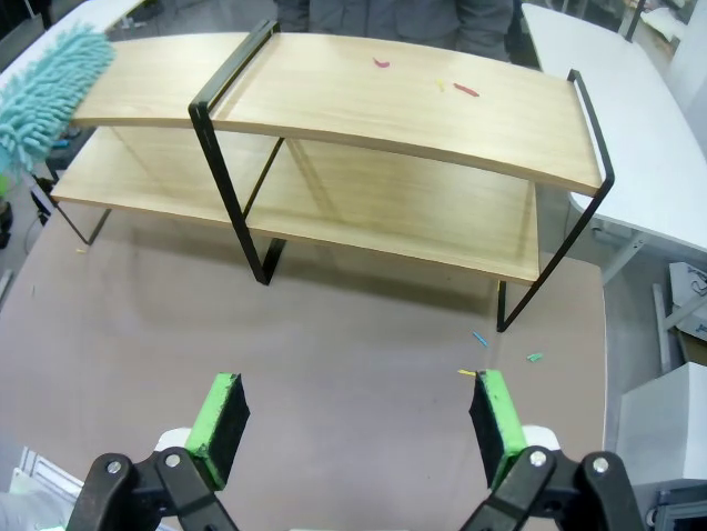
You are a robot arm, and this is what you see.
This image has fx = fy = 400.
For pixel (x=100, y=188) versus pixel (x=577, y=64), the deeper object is pixel (x=577, y=64).
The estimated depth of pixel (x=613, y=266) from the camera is 93.5 centimetres.
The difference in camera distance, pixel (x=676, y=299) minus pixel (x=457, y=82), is 79.8 centimetres.
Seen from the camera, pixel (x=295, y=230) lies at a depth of 52.0 centimetres.
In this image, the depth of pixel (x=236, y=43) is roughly 45.5 centimetres.
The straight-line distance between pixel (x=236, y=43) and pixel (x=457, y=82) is 28.6 centimetres.
